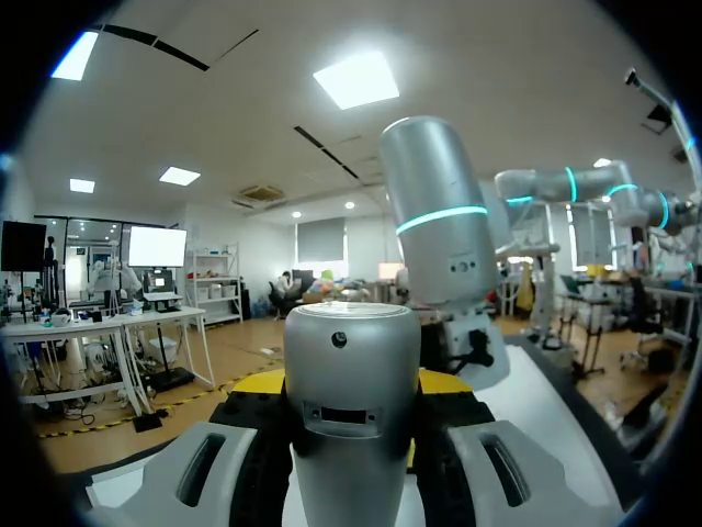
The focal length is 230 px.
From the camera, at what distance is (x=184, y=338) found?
1.773 metres

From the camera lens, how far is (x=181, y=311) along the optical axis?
61.42 inches

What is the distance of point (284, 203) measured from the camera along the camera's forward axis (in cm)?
474.3

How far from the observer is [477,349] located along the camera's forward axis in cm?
17.1

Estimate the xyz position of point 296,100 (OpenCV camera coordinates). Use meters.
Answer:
(-0.571, -1.635, 1.732)

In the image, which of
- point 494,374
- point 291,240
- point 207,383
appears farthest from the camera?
point 291,240

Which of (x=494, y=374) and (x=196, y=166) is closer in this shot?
(x=494, y=374)

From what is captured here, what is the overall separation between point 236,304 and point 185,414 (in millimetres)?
3808

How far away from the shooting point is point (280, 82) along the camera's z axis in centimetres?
144.6

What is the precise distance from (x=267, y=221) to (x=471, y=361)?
613.4 centimetres

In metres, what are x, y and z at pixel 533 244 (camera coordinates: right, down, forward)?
(1.565, -0.239, 1.609)

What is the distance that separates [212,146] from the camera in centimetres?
220.4

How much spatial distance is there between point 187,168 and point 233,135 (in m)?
1.158

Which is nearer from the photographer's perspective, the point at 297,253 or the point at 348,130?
the point at 348,130

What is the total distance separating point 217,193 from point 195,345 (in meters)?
2.785

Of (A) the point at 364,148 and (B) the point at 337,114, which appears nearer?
(B) the point at 337,114

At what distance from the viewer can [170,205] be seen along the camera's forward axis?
12.217 feet

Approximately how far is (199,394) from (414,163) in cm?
225.5

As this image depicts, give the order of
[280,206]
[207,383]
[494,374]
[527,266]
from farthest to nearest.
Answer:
1. [280,206]
2. [527,266]
3. [207,383]
4. [494,374]

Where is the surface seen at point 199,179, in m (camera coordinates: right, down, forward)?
(-2.602, -1.520, 2.986)

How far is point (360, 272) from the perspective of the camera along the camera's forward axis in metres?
5.421

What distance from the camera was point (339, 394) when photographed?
68 millimetres

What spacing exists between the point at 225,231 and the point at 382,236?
363.7 centimetres
